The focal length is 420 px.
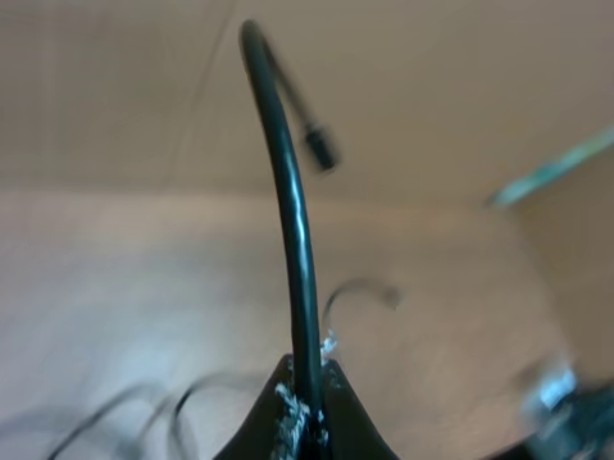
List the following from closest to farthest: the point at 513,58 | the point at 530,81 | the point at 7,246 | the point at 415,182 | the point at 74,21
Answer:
the point at 74,21, the point at 7,246, the point at 513,58, the point at 530,81, the point at 415,182

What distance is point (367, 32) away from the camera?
415 mm

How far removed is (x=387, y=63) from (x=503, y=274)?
547mm

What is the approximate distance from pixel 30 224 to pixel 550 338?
890 mm

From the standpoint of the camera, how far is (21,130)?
43.3cm

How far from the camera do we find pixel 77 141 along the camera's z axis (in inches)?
18.35

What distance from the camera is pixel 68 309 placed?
18.21 inches

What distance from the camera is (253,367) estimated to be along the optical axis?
52.5 centimetres

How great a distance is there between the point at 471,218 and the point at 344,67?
0.53 m

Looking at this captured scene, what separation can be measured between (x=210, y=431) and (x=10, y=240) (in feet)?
1.02

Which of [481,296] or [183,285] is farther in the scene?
[481,296]

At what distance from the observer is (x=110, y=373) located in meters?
0.45

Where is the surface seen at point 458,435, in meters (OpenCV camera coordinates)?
(0.227, 0.307, 0.614)

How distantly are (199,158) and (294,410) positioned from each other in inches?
20.10

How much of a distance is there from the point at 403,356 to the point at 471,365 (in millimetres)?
141

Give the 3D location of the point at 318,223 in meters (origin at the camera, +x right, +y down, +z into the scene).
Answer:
(0.019, -0.010, 0.673)

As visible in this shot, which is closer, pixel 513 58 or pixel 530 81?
pixel 513 58

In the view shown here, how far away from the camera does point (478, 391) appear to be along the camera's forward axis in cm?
66.7

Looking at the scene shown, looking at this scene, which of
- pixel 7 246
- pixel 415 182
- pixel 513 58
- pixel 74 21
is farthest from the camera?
pixel 415 182

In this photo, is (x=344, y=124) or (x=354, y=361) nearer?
(x=344, y=124)

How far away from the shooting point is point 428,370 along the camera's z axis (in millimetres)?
642

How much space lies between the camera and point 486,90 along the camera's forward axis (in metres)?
0.54

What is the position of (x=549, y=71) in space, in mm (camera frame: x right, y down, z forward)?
(316, -207, 532)
